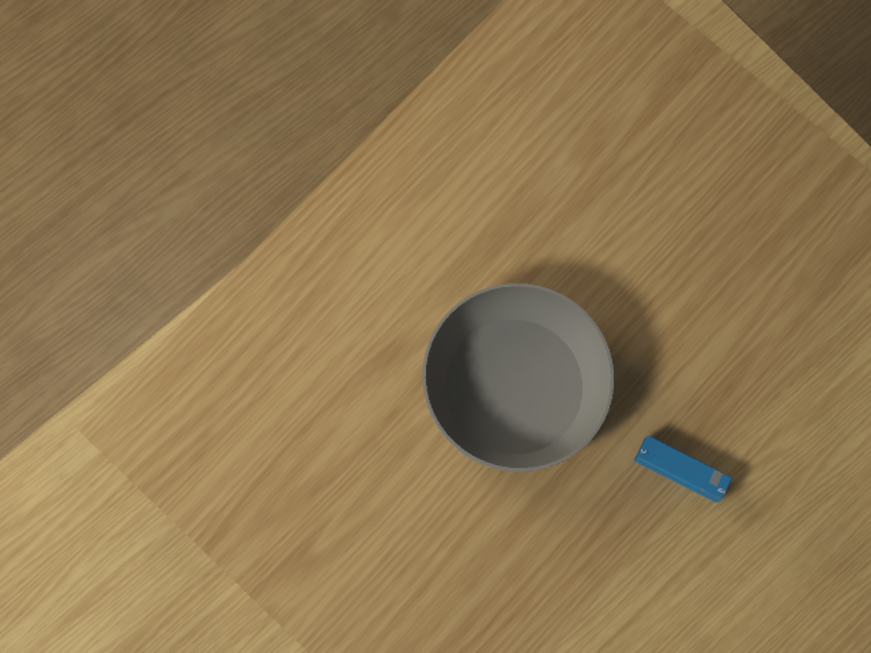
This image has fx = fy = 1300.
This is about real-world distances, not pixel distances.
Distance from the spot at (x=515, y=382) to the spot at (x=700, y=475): 0.150 m
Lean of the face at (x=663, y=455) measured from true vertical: 90 deg
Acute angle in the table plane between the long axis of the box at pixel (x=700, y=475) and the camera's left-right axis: 27 deg
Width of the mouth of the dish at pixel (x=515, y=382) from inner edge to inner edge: 0.132 m
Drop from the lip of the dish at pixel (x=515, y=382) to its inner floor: 0.039 m
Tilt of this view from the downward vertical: 14 deg
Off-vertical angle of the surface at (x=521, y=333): 90 deg
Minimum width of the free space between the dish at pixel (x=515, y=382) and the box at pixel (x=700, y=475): 0.037 m
